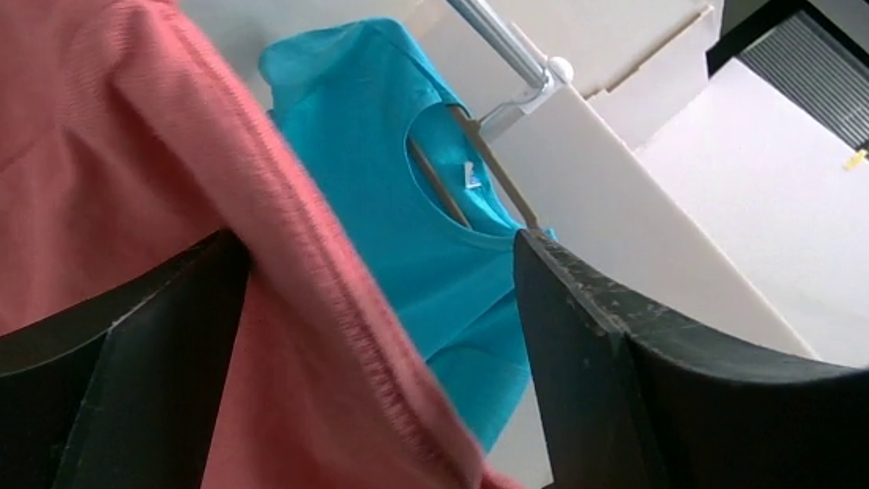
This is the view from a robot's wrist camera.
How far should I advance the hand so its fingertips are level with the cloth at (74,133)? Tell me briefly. Approximately 12 millimetres.
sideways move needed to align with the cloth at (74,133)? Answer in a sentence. That's 67 millimetres left.
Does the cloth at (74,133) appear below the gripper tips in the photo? No.
